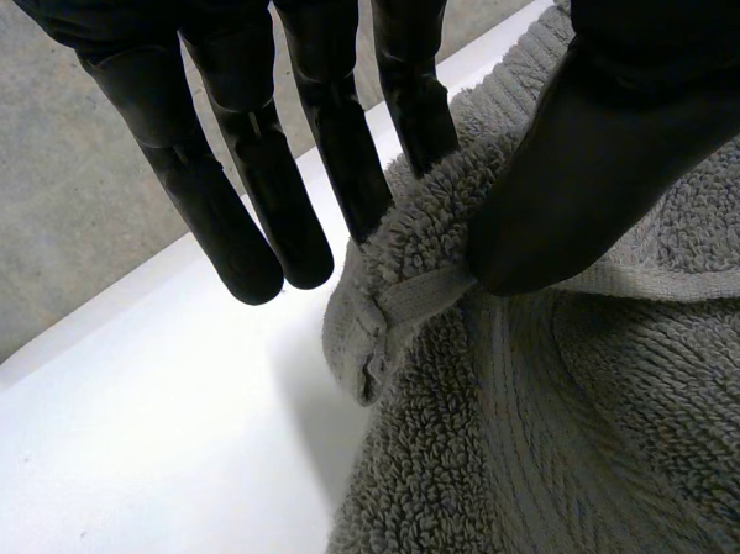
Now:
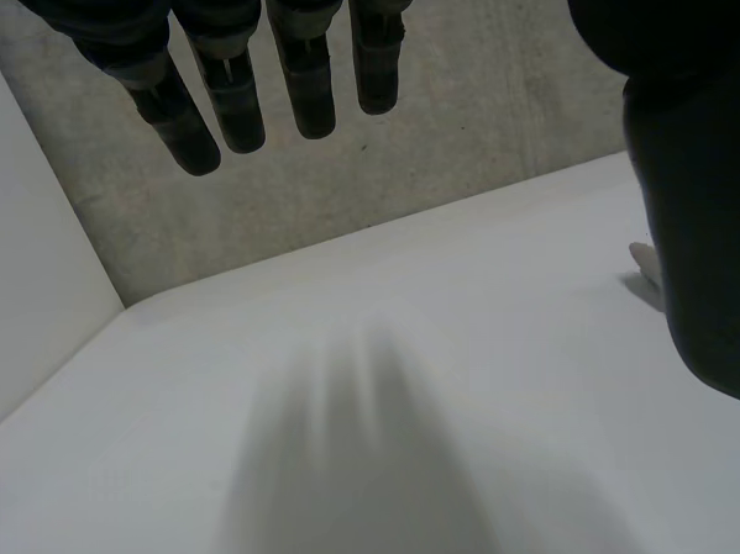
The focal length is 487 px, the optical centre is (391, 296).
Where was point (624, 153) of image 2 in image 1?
hidden
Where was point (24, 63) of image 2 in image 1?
out of view
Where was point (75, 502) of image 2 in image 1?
out of view
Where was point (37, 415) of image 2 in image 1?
out of view
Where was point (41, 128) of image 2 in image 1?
out of view
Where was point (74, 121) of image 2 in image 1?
out of view
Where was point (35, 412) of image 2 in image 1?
out of view
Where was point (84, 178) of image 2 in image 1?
out of view
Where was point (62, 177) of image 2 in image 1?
out of view
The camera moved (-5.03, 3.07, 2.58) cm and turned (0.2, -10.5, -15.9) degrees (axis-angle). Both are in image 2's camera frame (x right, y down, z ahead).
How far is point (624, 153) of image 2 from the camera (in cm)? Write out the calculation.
In image 1: hidden, so can't triangulate
Depth: about 63.0 cm
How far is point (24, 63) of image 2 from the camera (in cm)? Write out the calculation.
In image 1: out of view, so can't triangulate
Depth: about 53.2 cm
